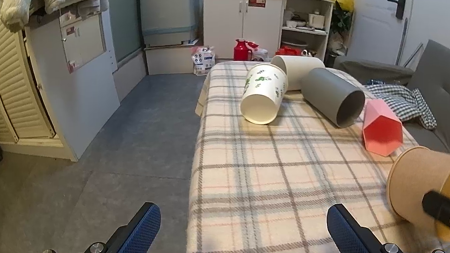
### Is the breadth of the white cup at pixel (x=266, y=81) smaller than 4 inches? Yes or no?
yes

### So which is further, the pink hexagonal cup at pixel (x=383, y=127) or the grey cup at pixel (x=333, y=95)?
the grey cup

